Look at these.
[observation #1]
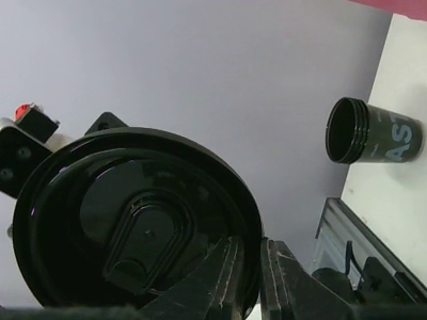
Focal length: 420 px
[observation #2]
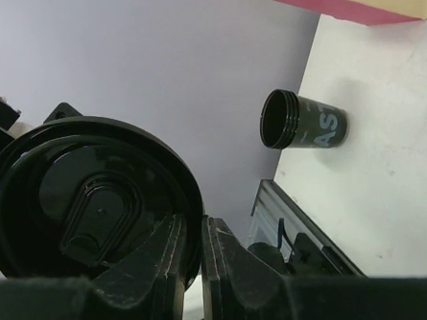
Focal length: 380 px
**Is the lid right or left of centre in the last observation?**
left

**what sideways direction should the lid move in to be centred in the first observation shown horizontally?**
right

